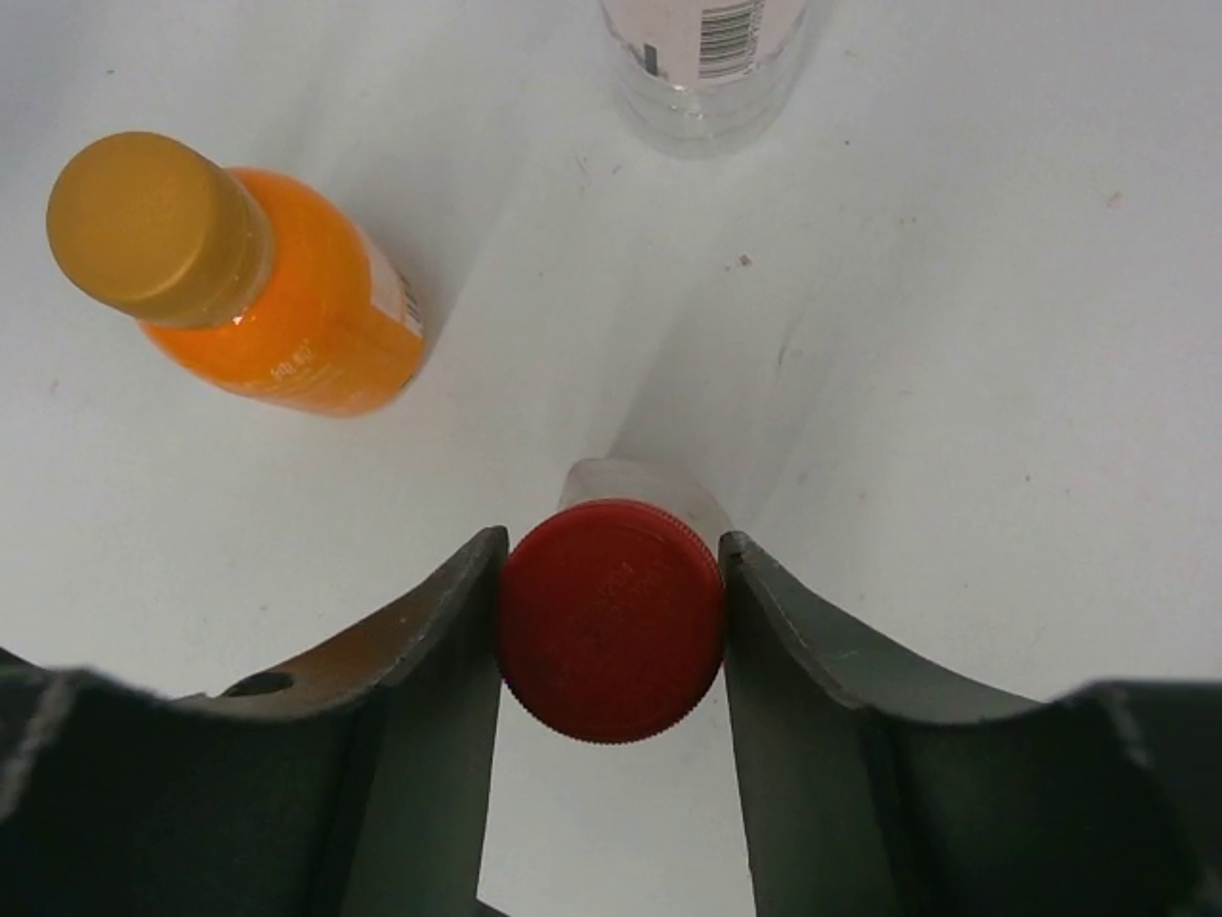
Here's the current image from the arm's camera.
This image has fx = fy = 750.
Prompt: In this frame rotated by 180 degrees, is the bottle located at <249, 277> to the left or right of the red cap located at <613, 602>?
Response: Right

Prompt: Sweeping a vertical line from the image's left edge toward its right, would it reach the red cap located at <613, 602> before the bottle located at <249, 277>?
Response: No

